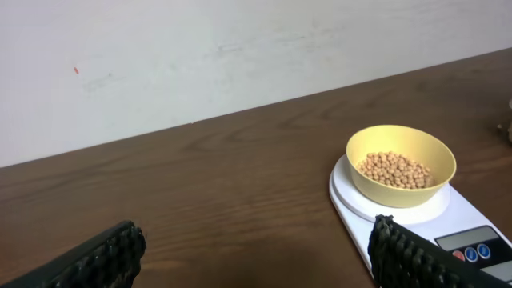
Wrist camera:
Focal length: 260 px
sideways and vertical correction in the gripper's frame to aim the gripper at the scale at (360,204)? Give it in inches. Right by 5.0 in and down by 5.4 in.
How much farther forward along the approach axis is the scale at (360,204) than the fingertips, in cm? 18.6 cm.
